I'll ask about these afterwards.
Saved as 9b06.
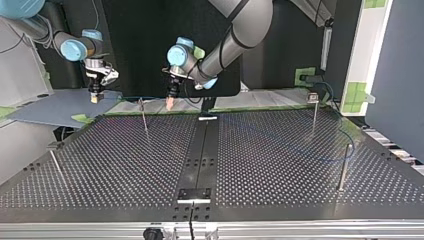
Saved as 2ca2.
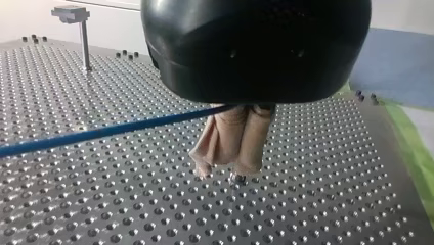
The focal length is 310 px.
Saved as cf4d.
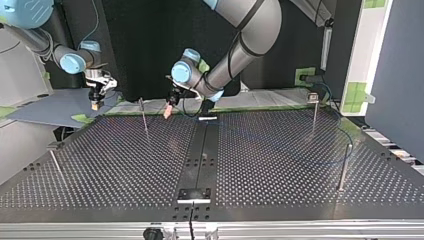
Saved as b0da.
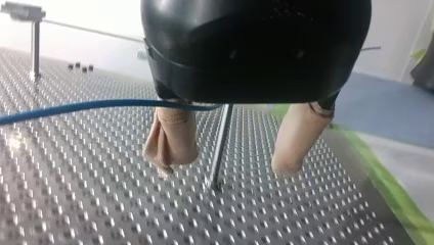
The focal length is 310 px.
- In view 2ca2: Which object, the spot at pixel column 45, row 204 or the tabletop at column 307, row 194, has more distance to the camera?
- The tabletop at column 307, row 194
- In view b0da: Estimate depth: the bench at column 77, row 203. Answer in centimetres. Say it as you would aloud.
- Twenty-five centimetres
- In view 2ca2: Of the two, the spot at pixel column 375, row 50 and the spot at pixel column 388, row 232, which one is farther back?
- The spot at pixel column 375, row 50
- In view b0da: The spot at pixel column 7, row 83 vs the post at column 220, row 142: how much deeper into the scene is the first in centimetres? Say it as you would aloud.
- Eighteen centimetres
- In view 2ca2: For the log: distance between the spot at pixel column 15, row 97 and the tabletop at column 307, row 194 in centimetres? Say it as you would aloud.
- Forty-three centimetres
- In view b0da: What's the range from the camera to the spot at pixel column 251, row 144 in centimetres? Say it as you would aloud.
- Forty-six centimetres
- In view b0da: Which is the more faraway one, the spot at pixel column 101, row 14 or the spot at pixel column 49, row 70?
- The spot at pixel column 101, row 14
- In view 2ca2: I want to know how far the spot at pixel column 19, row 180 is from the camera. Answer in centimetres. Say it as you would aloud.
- Thirty centimetres
